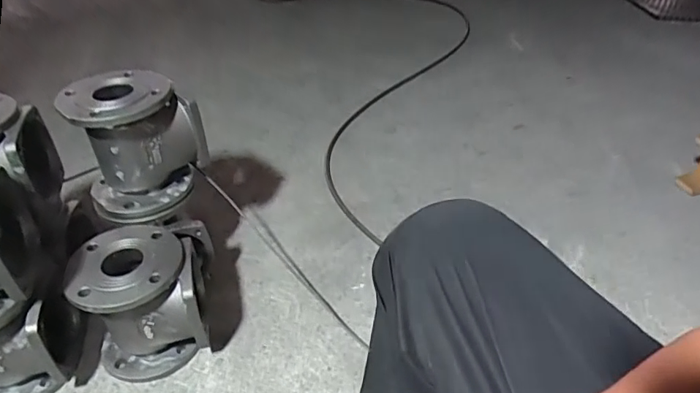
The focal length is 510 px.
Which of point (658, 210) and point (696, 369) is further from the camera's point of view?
point (658, 210)

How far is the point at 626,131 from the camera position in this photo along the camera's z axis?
1278 mm

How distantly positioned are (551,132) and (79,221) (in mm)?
1023

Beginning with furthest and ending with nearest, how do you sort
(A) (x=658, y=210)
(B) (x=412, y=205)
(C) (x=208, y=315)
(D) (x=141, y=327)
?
1. (A) (x=658, y=210)
2. (B) (x=412, y=205)
3. (C) (x=208, y=315)
4. (D) (x=141, y=327)

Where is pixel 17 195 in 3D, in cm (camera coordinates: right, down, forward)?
(-48.0, -0.2, 74.6)

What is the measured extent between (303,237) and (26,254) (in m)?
0.479

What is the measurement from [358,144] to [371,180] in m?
0.136

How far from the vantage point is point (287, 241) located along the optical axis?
41.25 inches

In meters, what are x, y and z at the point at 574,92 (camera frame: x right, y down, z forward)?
(0.521, -0.242, 1.190)

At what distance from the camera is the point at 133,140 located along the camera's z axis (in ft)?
2.658

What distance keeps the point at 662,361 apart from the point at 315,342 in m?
0.638

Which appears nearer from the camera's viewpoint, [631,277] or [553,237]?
[631,277]

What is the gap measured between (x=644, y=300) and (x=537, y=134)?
44.3 centimetres

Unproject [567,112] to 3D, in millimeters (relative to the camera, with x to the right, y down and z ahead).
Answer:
(514, -197, 1211)

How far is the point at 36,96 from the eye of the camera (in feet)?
4.981

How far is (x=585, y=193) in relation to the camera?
1.241 meters

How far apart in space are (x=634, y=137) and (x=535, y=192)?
31.7 centimetres

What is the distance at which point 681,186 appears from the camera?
3.699ft

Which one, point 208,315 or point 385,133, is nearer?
point 208,315

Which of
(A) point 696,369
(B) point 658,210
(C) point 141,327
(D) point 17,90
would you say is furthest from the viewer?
(D) point 17,90

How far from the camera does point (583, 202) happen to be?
4.005ft

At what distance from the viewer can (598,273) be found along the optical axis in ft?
3.224

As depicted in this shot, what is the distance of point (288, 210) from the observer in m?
1.103
